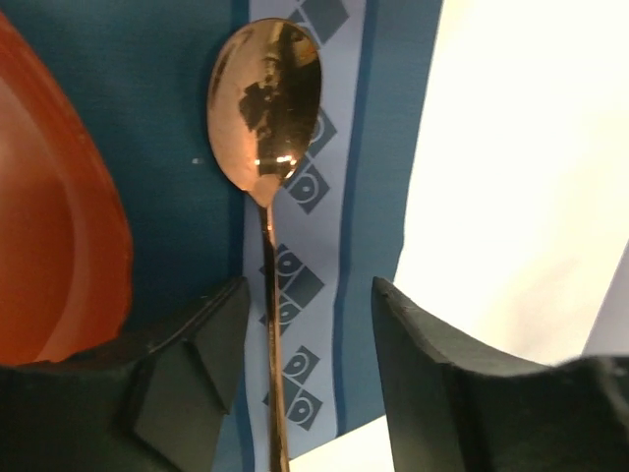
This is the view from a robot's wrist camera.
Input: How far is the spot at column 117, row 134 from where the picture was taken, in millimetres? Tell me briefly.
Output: Depth: 110 mm.
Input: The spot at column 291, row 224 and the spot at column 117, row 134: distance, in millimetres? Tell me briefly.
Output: About 69 mm, straight-line.
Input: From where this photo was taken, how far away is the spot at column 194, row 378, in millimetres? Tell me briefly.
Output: Roughly 87 mm from the viewpoint.
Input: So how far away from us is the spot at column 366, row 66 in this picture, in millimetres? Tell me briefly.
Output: About 146 mm from the camera.
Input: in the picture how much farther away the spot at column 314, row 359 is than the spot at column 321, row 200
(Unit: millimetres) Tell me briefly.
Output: by 26 mm
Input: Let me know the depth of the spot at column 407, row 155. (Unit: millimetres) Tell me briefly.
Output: The spot at column 407, row 155 sits about 175 mm away.
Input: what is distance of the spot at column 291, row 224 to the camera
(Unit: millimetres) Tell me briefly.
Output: It's 153 mm away.
